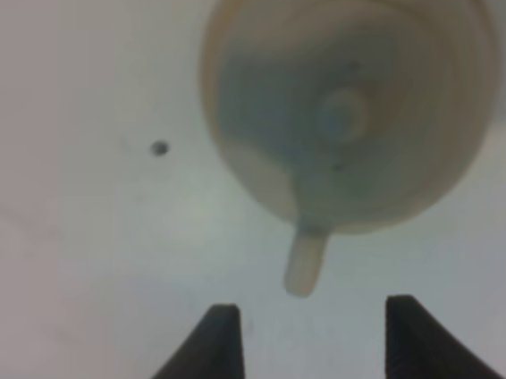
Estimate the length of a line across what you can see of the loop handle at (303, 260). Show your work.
Physical size ≈ 1.4 cm
Edges: (289, 257), (320, 265)
Apparent size = √((320 - 289)² + (265 - 257)²) = 32 px
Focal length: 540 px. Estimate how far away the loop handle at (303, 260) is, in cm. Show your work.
Depth = focal length · physical size / apparent size = 540 · 1.4 / 32 = 23.6 cm
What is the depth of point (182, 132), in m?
0.22
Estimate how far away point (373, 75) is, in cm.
20.4
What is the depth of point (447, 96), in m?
0.21
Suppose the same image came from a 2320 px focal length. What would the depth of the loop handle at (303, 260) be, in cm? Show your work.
Depth = focal length · physical size / apparent size = 2320 · 1.4 / 32 = 101.5 cm
